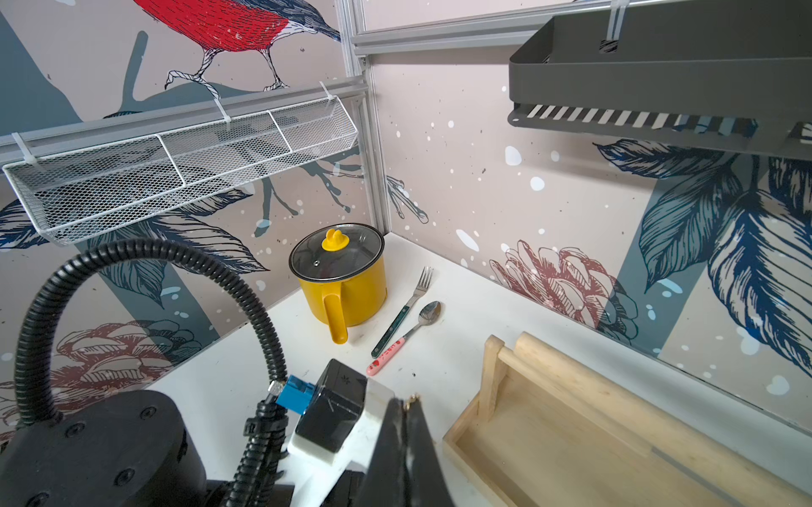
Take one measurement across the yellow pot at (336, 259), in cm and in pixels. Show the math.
Real span ≈ 14.5 cm
Opposite edges: (306, 298), (383, 261)
Span in the image = √((383 - 306)² + (298 - 261)²) = 85 px
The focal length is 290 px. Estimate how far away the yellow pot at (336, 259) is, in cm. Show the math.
Distance from the camera = focal length · real span / span in the image = 290 · 14.5 / 85 = 49.5 cm
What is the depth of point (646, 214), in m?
0.400
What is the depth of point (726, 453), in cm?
13.7
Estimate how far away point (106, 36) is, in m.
0.372
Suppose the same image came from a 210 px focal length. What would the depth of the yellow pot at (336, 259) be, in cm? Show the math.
Distance from the camera = focal length · real span / span in the image = 210 · 14.5 / 85 = 35.8 cm
